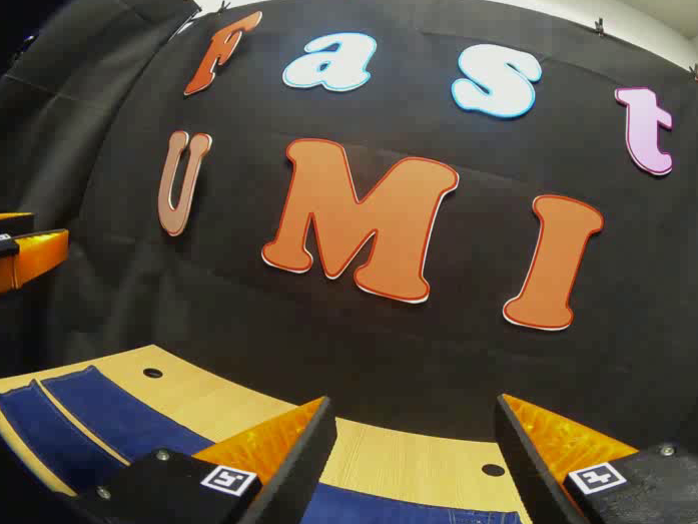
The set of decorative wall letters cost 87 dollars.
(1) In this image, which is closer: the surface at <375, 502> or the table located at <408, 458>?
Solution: surface at <375, 502>
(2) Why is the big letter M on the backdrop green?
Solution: The letter M isn't green; it's orange-brown with a darker red edge.
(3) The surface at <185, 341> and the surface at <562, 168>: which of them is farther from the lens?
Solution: surface at <185, 341>
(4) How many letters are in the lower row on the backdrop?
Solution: There are three letters in the lower row.
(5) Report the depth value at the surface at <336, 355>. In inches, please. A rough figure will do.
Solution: 27
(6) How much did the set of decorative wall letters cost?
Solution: The set of decorative wall letters cost 87 dollars.
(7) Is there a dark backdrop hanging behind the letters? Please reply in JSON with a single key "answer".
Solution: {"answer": "yes"}
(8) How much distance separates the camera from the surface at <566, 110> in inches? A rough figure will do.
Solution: 21
